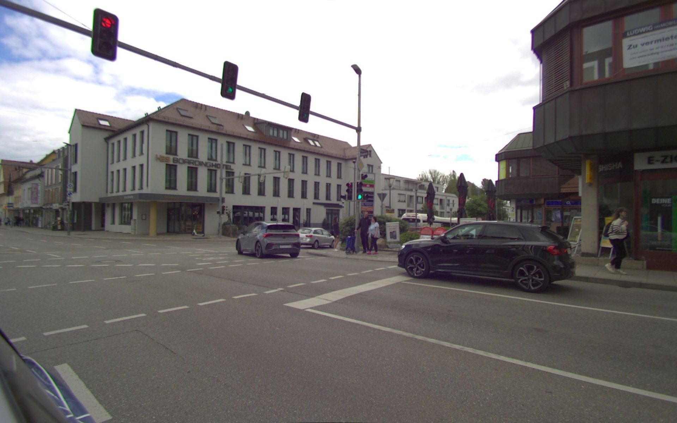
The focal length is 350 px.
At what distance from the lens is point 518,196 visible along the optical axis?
103ft

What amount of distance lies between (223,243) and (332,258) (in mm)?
15795

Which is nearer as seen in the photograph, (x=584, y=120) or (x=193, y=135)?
(x=584, y=120)

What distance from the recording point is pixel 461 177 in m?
18.7

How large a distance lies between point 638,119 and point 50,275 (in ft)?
50.9

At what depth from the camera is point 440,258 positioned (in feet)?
28.1

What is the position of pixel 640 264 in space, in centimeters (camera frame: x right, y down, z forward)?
(840, 145, 963)

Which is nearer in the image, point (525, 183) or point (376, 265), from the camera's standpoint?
point (376, 265)

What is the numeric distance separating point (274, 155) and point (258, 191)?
199 inches

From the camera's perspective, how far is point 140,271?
9841 millimetres

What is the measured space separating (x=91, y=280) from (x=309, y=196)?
128 feet

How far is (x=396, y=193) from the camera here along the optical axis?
66.4 m

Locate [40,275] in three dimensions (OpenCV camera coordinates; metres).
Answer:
(-7.40, 1.61, 8.90)

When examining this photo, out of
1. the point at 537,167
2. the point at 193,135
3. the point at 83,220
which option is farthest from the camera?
the point at 83,220

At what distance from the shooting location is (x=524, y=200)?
107 ft

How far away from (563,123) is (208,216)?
108 feet

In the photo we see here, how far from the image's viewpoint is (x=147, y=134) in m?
32.9

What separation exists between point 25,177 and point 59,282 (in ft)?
260

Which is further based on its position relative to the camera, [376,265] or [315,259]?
[315,259]

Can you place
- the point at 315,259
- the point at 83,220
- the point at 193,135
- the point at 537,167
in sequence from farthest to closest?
the point at 83,220 → the point at 193,135 → the point at 537,167 → the point at 315,259

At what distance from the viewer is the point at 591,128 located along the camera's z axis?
9.63 metres

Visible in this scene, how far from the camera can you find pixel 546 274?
22.9ft

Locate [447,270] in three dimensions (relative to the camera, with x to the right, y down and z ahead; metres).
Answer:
(2.74, 1.41, 8.41)
